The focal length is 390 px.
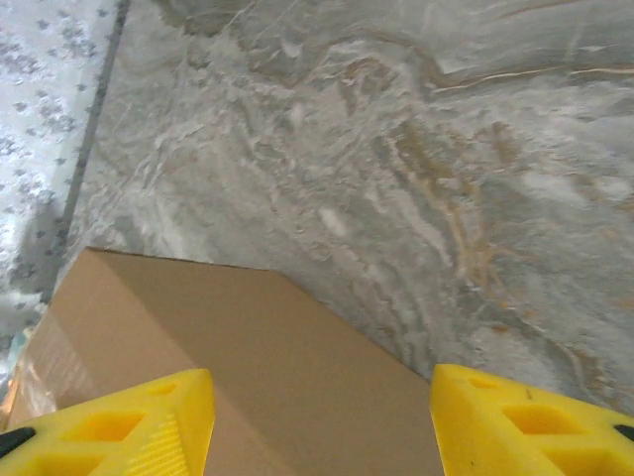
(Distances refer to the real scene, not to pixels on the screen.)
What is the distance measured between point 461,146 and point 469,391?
231mm

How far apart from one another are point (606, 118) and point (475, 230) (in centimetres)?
9.8

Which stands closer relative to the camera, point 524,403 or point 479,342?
point 524,403

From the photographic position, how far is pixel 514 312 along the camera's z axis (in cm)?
24.0

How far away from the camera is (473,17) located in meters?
0.278

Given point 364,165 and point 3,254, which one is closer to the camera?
point 364,165

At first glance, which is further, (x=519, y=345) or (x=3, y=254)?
(x=3, y=254)

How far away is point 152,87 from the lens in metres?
0.494

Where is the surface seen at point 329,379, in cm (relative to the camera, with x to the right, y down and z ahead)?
(0.5, 6.8, 18.7)

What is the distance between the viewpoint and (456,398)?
0.076m

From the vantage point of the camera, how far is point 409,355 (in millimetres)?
271

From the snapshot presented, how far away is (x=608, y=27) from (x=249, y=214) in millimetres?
299

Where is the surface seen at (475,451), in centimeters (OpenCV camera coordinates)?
(2.8, 3.7, 6.7)

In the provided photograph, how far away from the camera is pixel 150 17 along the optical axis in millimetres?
521

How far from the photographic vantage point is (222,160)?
0.403 meters

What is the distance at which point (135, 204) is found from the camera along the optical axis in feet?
1.575

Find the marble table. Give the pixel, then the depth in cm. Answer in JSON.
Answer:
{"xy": [417, 159], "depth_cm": 28.8}

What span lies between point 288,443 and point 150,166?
427 millimetres
